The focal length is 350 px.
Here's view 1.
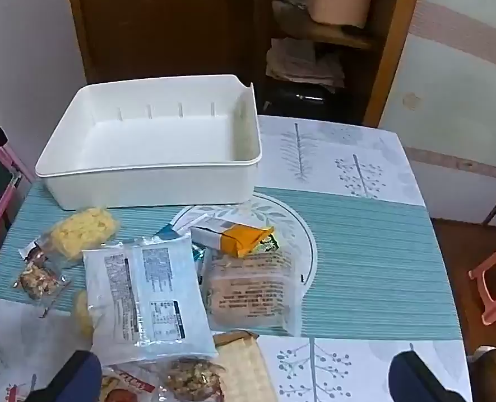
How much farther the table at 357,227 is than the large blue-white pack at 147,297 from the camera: 14.8 centimetres.
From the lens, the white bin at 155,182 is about 43.8 centimetres away.
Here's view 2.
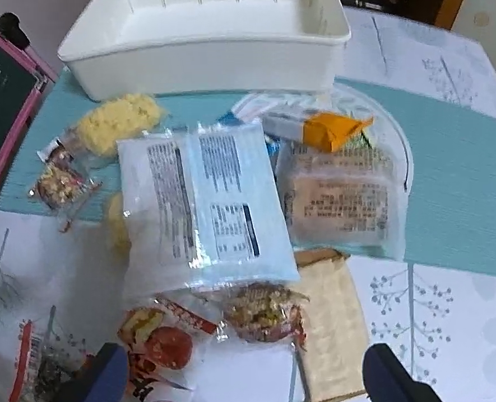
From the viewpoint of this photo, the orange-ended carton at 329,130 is 27.3 centimetres away.
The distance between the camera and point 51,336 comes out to 25.8 centimetres.
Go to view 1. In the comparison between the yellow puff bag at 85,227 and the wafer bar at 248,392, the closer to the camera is the wafer bar.
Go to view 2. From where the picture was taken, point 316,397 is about 22.2 centimetres away.
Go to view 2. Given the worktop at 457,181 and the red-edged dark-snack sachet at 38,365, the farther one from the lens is the worktop.
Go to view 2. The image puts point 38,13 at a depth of 89.2 centimetres.
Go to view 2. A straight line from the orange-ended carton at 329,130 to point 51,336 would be 30.4 centimetres long.
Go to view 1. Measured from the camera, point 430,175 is 119.9 centimetres away.
